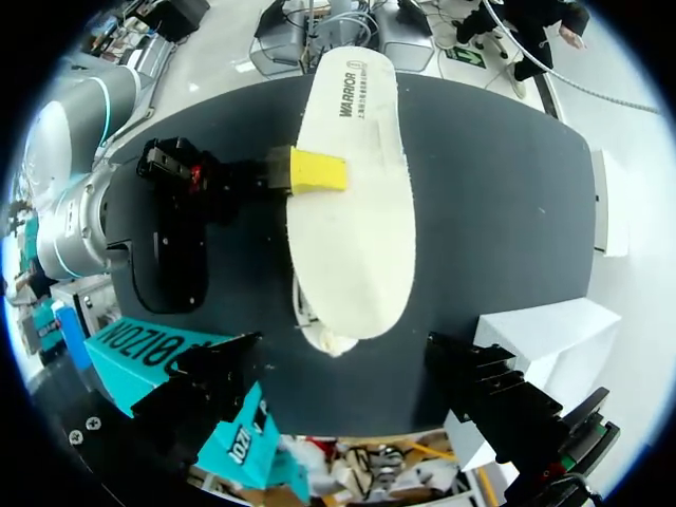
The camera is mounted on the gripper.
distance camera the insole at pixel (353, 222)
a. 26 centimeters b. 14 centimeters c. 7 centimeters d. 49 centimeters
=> b. 14 centimeters
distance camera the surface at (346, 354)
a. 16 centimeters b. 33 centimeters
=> b. 33 centimeters
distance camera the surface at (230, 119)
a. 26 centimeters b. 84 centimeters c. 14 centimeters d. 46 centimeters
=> a. 26 centimeters
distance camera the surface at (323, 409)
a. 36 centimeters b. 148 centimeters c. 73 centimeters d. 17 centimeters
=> a. 36 centimeters
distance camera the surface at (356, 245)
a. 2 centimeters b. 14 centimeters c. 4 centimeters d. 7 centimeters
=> b. 14 centimeters
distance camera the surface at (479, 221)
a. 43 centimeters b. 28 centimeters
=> b. 28 centimeters
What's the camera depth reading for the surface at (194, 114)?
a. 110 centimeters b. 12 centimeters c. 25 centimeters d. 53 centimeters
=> c. 25 centimeters
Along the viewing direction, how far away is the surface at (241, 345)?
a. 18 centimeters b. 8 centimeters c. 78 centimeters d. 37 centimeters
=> b. 8 centimeters
